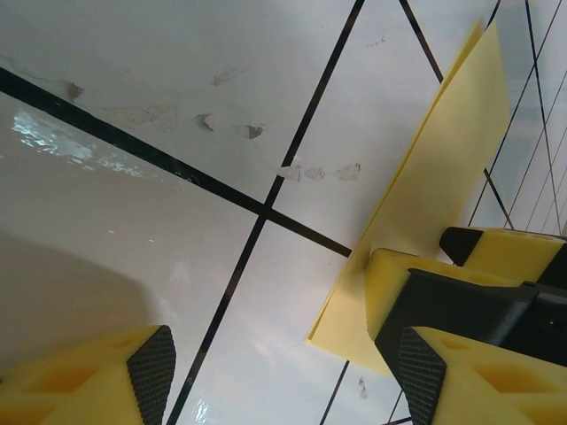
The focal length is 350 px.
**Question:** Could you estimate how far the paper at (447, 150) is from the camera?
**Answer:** 20.2 centimetres.

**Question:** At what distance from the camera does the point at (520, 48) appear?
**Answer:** 24.1 centimetres.

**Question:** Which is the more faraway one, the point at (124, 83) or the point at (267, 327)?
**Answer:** The point at (267, 327).

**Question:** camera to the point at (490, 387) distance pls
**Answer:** 6.3 centimetres.

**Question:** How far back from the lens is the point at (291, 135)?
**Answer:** 11.6 centimetres.

